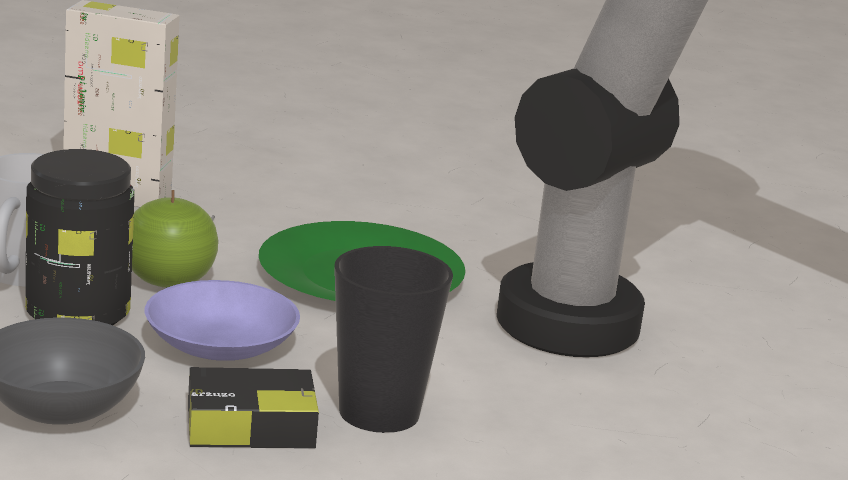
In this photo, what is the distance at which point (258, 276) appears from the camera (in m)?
1.403

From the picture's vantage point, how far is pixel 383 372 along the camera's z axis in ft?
3.785

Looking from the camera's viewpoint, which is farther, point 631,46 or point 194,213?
point 194,213

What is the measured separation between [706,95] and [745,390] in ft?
2.580

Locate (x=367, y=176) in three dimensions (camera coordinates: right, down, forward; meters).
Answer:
(-0.056, -0.063, 1.648)

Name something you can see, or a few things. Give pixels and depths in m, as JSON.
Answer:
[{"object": "cup", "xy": [387, 333], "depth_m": 1.138}]

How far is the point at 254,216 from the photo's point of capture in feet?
4.999

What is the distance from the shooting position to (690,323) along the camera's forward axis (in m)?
1.402

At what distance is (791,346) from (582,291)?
19.3 centimetres

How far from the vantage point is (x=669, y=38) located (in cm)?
122.6

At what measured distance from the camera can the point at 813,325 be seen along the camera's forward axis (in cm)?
142.4

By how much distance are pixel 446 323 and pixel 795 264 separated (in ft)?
1.251

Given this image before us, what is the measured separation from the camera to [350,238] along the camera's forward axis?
147.5 centimetres

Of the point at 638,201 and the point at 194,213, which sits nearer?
the point at 194,213

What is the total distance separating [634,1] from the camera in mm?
1216

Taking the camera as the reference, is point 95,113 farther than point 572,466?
Yes

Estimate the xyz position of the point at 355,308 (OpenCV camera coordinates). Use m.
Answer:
(-0.047, 0.047, 1.138)

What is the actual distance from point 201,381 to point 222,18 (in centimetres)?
103.9
